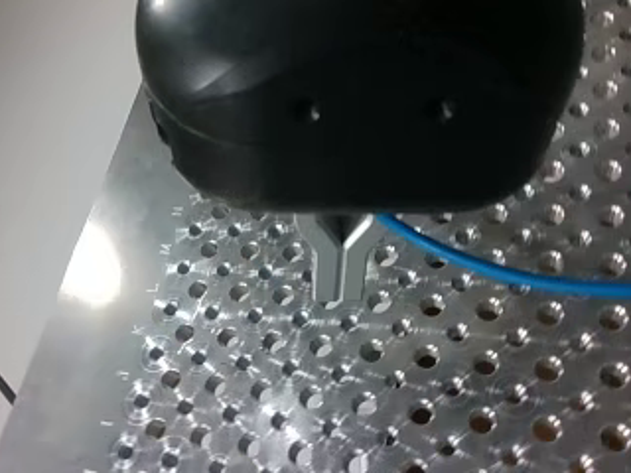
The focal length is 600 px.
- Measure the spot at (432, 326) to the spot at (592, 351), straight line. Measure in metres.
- Somewhere around 0.05 m.
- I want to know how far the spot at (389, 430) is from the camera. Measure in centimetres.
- I'd say 21 cm.
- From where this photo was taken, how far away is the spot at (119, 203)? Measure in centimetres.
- I'd say 30 cm.
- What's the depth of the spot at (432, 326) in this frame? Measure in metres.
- 0.23 m or so.
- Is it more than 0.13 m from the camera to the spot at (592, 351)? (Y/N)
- Y
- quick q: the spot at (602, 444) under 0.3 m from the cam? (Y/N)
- Y
